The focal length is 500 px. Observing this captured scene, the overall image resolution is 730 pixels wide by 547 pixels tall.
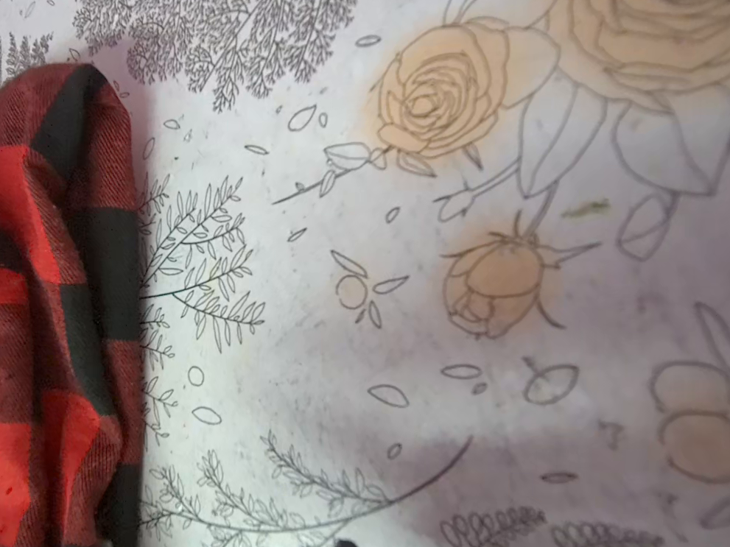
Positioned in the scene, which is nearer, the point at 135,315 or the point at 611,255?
the point at 611,255

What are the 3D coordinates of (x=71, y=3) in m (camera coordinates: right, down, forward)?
(-0.117, -0.103, 0.179)

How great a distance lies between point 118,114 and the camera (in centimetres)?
14.6

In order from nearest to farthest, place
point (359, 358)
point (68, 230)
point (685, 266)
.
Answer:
point (685, 266)
point (359, 358)
point (68, 230)

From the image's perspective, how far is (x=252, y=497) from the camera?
12.9 cm

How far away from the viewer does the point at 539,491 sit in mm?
103

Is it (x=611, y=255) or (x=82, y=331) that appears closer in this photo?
(x=611, y=255)

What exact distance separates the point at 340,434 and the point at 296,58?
0.09m

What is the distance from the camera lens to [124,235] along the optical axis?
0.476 ft

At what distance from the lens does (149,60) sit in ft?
0.51

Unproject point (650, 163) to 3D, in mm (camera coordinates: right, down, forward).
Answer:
(45, -17, 100)

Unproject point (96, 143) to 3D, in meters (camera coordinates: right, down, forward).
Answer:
(-0.084, -0.039, 0.142)

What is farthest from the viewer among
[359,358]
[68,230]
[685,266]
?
[68,230]

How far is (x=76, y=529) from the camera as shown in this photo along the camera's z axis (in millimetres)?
128

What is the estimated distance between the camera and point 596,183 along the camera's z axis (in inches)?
4.06

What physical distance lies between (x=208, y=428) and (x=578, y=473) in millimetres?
89

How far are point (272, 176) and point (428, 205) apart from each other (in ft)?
0.14

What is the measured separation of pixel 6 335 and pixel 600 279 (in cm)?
15.3

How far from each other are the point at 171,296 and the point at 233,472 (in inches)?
2.10

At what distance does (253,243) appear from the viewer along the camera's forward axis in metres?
0.13

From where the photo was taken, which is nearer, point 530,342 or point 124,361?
point 530,342

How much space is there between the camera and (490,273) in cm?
10.9

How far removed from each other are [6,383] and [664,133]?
16.7 cm
